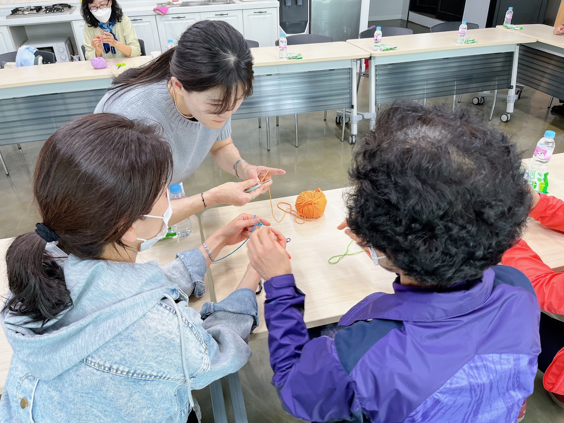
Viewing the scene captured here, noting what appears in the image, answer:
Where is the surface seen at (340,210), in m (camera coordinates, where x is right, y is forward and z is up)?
(0.24, 1.59, 0.00)

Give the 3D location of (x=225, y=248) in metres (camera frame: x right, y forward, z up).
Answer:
(-0.20, 1.39, -0.13)

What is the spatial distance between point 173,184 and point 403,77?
2837 mm

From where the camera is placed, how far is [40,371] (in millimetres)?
755

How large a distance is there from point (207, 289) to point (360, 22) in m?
6.14

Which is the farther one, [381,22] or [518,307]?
[381,22]

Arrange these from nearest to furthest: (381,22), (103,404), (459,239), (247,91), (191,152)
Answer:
(459,239) → (103,404) → (247,91) → (191,152) → (381,22)

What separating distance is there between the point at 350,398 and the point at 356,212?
0.35m

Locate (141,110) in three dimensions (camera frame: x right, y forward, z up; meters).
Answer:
(-0.51, 1.41, 0.36)

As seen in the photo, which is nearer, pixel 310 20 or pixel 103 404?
pixel 103 404

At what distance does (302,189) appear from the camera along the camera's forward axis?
317 cm

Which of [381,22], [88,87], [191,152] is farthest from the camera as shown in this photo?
[381,22]

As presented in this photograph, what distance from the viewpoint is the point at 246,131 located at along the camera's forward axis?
418 centimetres

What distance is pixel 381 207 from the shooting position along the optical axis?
695 millimetres

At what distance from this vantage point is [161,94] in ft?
4.82

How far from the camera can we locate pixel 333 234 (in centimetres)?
146

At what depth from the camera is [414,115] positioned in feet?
2.34

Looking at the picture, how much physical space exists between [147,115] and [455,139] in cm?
112

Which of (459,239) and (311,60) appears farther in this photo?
(311,60)

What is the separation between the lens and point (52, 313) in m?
0.76

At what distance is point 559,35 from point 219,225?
4071 millimetres

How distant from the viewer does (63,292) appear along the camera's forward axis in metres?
0.77

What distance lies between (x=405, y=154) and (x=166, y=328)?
0.58 m
